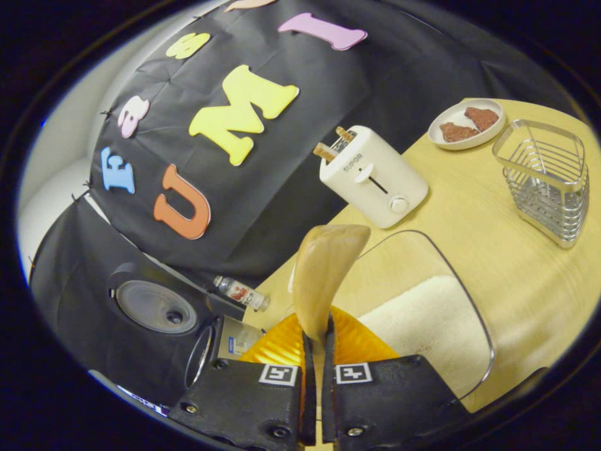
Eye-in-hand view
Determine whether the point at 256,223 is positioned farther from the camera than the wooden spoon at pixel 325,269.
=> yes
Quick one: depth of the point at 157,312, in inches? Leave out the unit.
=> 12.7
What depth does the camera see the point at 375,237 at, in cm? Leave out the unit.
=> 37.2
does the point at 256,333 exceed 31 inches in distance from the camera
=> no
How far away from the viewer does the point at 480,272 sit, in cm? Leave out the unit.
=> 14.7
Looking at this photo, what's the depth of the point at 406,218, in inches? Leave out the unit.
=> 12.8
